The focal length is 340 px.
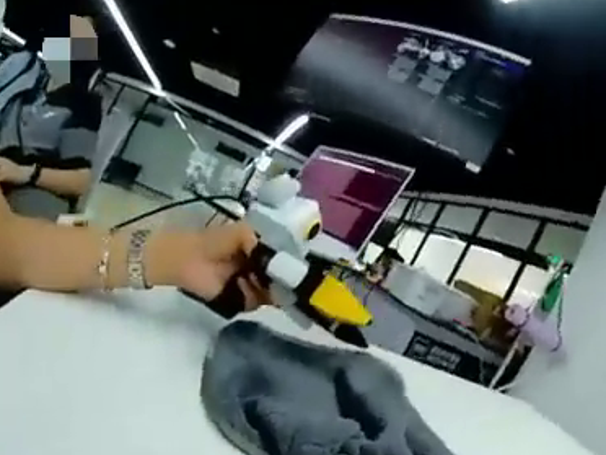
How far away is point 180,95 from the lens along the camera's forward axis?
238.91 inches

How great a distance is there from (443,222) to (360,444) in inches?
202.10

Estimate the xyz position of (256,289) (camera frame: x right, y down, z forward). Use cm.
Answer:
(-4.9, 6.2, 35.1)

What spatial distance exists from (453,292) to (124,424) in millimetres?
2471

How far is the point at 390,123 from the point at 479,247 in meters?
3.86

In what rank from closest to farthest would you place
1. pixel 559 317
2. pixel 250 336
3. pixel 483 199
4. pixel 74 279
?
pixel 74 279, pixel 250 336, pixel 559 317, pixel 483 199

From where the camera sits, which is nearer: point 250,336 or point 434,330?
point 250,336

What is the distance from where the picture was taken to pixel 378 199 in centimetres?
76.7

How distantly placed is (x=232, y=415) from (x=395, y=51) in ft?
3.05

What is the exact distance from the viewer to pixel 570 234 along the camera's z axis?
9.410 feet

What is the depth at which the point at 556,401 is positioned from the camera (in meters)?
1.78

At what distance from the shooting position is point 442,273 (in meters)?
4.47

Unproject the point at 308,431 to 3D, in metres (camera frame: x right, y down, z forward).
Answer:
(0.000, 0.144, 0.216)

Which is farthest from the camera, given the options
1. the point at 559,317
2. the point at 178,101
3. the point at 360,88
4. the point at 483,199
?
the point at 178,101

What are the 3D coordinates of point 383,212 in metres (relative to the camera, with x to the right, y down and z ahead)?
(0.175, -0.035, 0.746)

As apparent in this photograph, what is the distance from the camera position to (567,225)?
2957 millimetres

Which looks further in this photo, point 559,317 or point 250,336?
point 559,317

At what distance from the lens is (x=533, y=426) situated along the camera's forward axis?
57.9 centimetres

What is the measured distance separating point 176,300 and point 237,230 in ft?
0.51

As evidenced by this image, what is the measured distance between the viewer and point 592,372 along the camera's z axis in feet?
5.46

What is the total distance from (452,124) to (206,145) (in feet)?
20.07

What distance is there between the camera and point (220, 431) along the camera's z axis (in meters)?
0.21

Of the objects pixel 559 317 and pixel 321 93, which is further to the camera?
pixel 559 317
